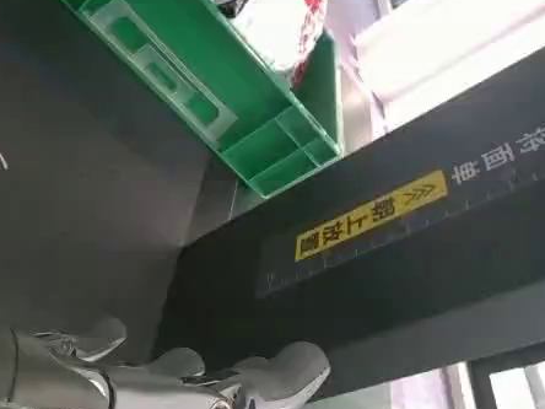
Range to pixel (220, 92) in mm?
548
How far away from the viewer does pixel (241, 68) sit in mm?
531
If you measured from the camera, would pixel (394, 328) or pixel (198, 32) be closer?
pixel (394, 328)
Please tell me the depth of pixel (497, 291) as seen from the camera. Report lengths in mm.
226
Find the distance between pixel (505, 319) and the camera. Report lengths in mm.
233
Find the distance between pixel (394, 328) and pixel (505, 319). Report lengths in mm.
43
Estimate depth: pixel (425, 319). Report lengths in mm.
238
